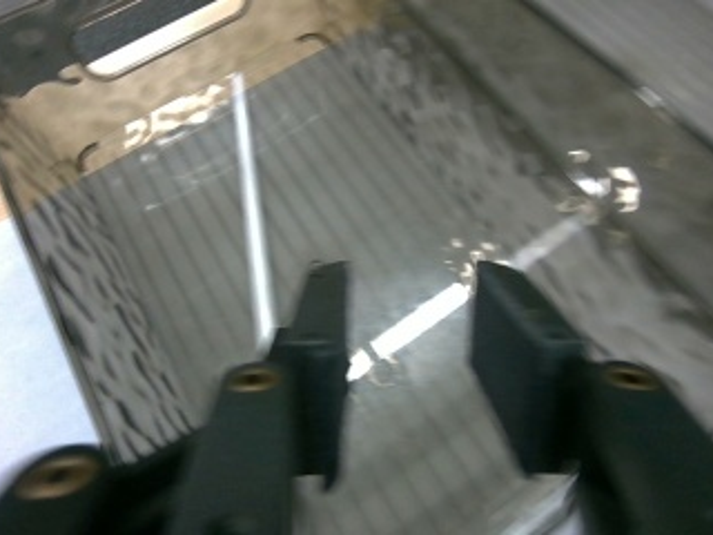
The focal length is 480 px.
1. Looking at this photo, what's the depth of the chopstick @ <524, 255>? A rough figure will do. Use a full sentence.
The chopstick @ <524, 255> lies at roughly 21 centimeters from the camera.
2. Looking at this photo, what's the depth of the bin floor @ <179, 224>? A rough figure will do. Use a full sentence.
The bin floor @ <179, 224> lies at roughly 23 centimeters from the camera.
3. Looking at this photo, what's the depth of the spot at <132, 206>? A rough figure will do. Use a full sentence.
The spot at <132, 206> lies at roughly 24 centimeters from the camera.
4. Looking at this photo, what's the depth of the spot at <232, 244>? A rough figure will do. Use a full sentence.
The spot at <232, 244> lies at roughly 22 centimeters from the camera.
